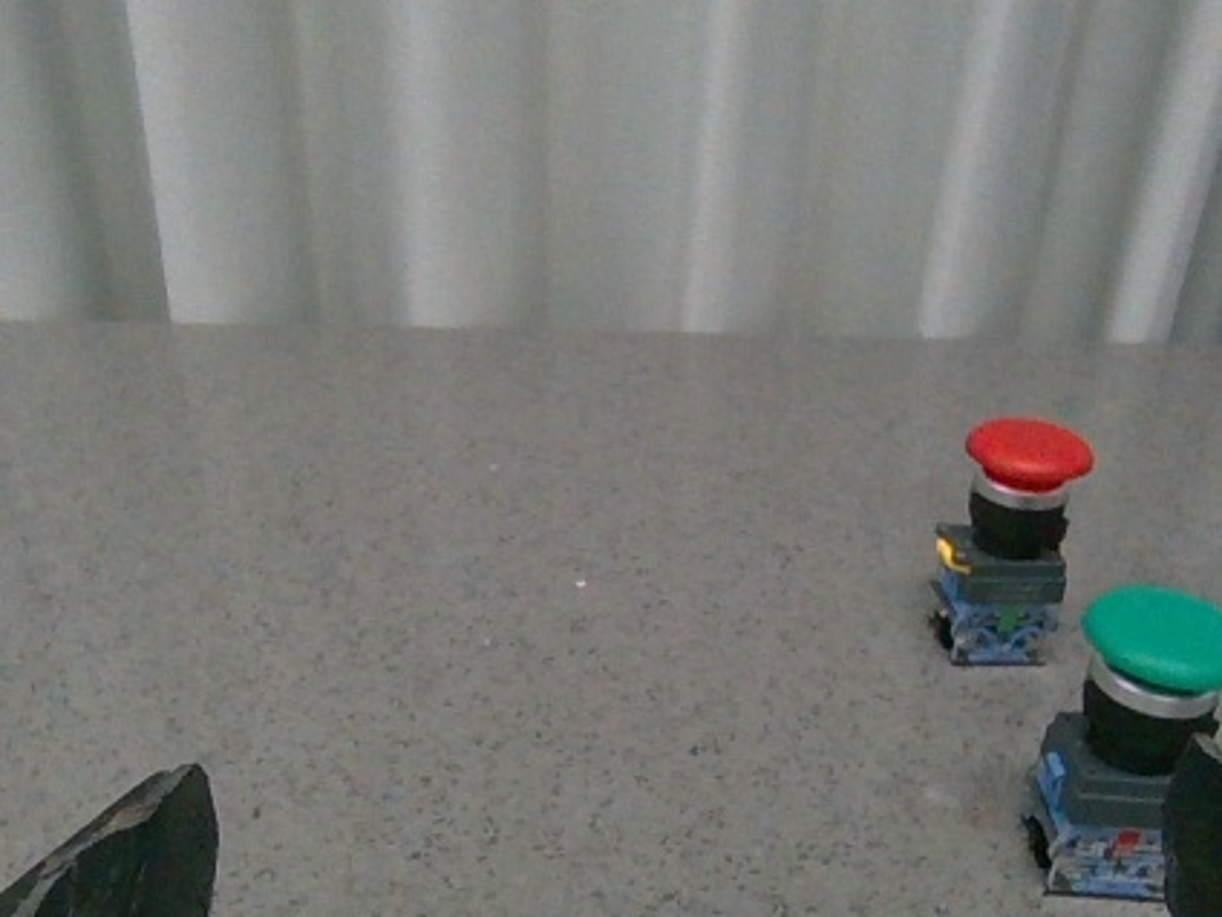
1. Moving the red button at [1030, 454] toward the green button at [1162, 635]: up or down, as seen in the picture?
down
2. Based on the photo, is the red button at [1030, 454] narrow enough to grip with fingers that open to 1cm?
no
